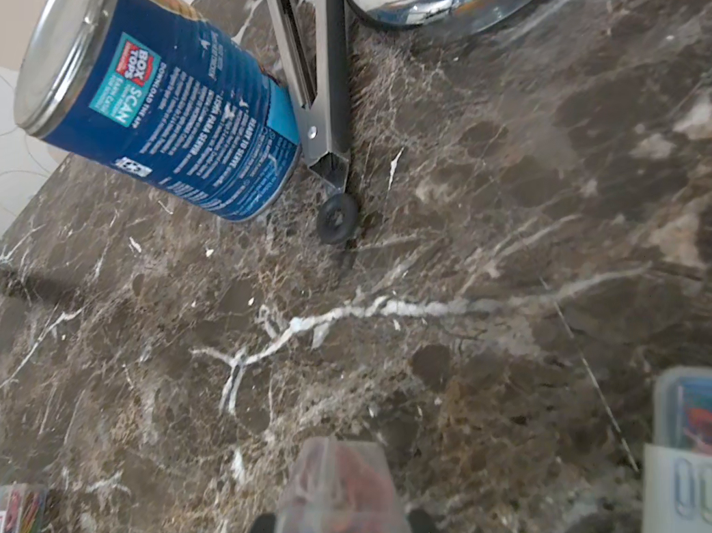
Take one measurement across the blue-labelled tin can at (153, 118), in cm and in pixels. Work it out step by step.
Real span ≈ 7.4 cm
Edge pixels: (127, 174), (201, 19)
Span in the image = sqrt((201 - 127)^2 + (174 - 19)^2) = 172 px
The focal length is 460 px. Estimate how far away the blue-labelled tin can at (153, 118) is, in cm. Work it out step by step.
Distance from the camera = focal length * real span / span in the image = 460 * 7.4 / 172 = 19.8 cm
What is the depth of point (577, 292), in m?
0.145
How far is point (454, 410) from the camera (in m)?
0.161
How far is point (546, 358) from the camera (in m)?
0.146
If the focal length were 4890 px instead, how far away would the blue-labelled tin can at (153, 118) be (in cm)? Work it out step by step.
Distance from the camera = focal length * real span / span in the image = 4890 * 7.4 / 172 = 210.4 cm
